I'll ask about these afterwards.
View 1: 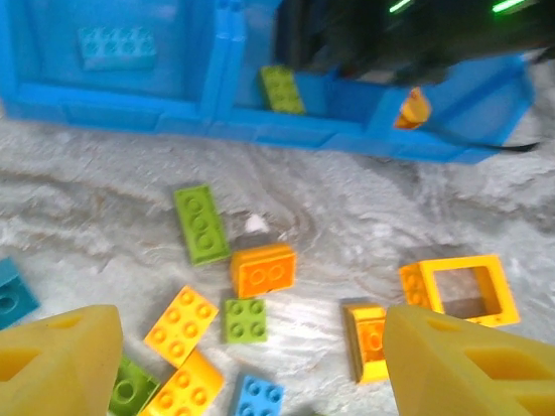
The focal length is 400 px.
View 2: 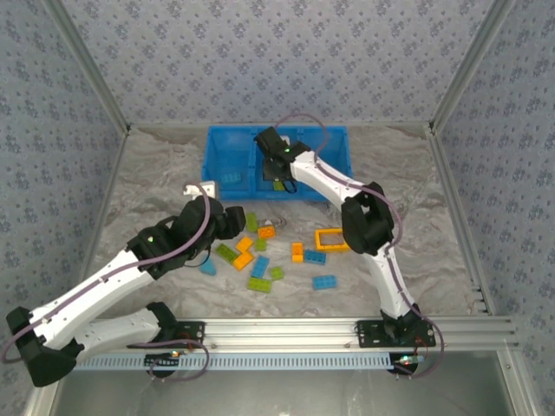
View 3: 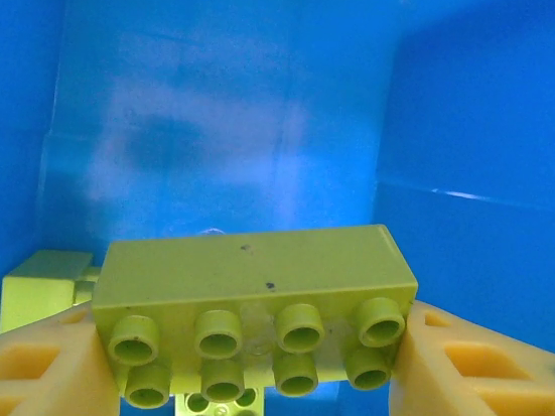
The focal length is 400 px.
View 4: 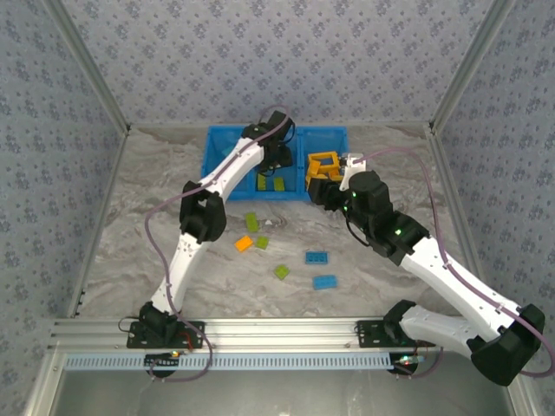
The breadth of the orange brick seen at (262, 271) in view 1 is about 1.4 inches.
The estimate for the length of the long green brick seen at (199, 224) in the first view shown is 2.5 inches.
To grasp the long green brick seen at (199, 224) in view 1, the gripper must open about 1.3 inches.
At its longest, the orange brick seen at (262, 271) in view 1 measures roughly 2.1 inches.
